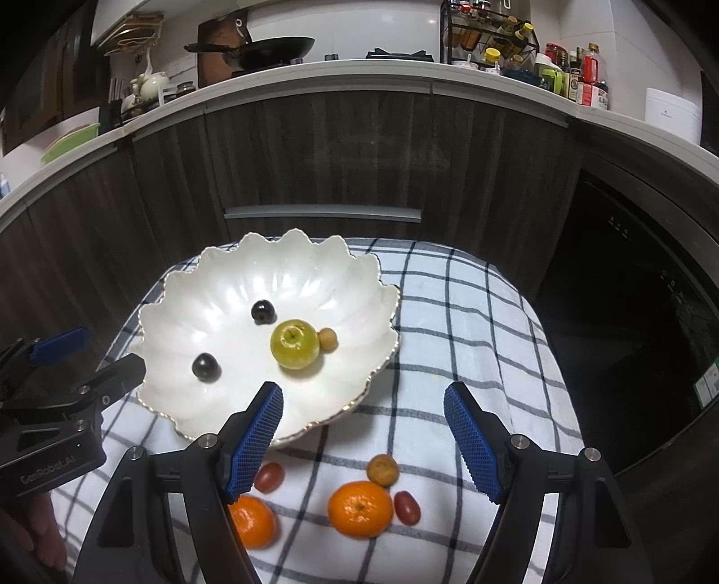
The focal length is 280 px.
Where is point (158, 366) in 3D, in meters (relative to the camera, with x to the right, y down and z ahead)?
(-0.214, 0.059, 0.227)

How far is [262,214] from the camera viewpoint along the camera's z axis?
2.429 feet

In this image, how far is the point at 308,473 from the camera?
0.201 meters

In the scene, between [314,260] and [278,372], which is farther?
[314,260]

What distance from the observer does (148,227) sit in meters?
0.787

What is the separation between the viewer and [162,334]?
256 mm

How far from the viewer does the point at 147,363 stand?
0.703ft

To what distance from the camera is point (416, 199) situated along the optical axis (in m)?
0.667

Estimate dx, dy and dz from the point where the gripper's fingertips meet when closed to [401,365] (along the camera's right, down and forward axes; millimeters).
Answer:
(38, 22, 153)

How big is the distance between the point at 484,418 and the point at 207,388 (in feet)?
0.870

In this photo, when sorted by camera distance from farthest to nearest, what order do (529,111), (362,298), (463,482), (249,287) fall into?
(529,111)
(249,287)
(362,298)
(463,482)

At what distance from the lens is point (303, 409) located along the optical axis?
0.237m

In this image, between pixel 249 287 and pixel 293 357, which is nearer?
pixel 293 357

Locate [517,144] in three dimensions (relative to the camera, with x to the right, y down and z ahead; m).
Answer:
(0.375, -0.402, 0.508)

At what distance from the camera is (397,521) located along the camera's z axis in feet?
0.550

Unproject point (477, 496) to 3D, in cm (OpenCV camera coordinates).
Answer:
(9.3, 15.3, 17.5)

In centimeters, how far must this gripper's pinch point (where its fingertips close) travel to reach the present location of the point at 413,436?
12.8

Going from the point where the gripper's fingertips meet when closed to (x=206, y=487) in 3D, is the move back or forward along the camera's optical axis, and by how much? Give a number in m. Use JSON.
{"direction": "back", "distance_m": 0.076}

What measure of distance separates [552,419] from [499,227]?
60.0 centimetres

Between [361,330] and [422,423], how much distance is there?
116mm

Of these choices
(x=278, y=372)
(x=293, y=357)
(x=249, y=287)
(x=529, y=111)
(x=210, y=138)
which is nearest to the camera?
(x=293, y=357)

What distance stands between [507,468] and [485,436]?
0.58 inches

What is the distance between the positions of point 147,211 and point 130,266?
215 mm

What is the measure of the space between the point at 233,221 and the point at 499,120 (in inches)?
31.38

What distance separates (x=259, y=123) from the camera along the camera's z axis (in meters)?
0.556

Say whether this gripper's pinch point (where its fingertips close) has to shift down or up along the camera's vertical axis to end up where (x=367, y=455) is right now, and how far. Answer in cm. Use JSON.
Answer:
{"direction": "down", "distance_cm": 8.8}

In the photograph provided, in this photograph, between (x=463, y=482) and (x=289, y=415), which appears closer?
(x=463, y=482)
